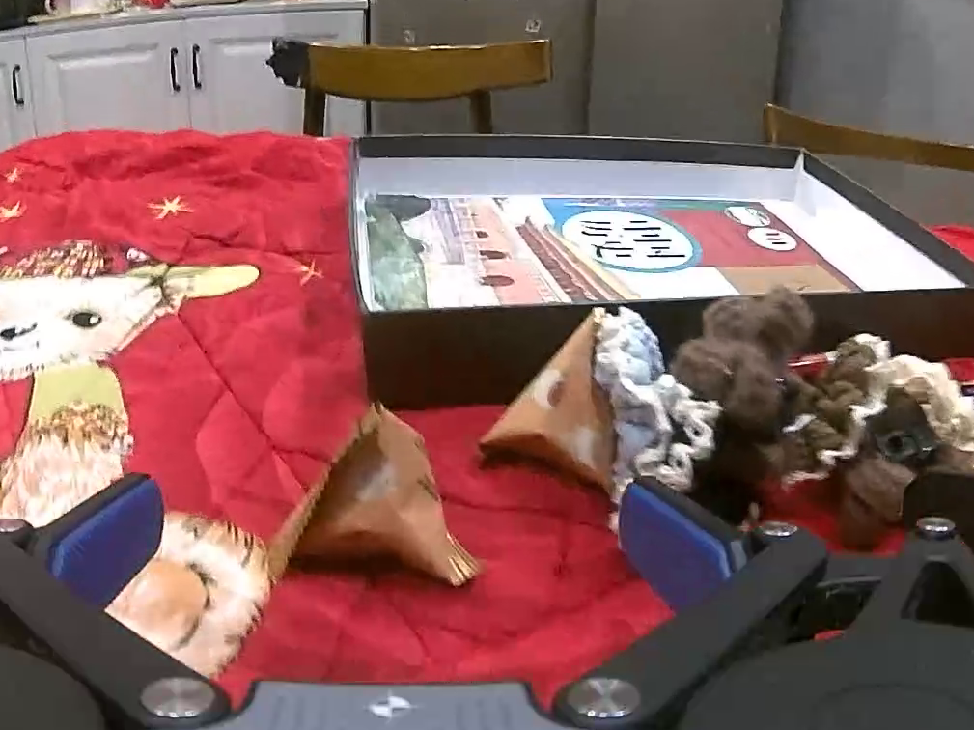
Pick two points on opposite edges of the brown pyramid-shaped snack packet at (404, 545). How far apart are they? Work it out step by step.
Physical size ≈ 4.8 cm
Edge pixels: (318, 481), (458, 585)
Apparent size = √((458 − 318)² + (585 − 481)²) = 174 px
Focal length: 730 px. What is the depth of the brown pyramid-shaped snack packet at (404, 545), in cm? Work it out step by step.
Distance from the camera = focal length × physical size ÷ apparent size = 730 × 4.8 ÷ 174 = 20.1 cm
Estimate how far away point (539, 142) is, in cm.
44.4
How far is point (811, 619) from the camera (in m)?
0.081
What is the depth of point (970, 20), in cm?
89.9
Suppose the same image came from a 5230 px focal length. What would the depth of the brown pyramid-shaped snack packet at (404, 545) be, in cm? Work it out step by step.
Distance from the camera = focal length × physical size ÷ apparent size = 5230 × 4.8 ÷ 174 = 144.3 cm
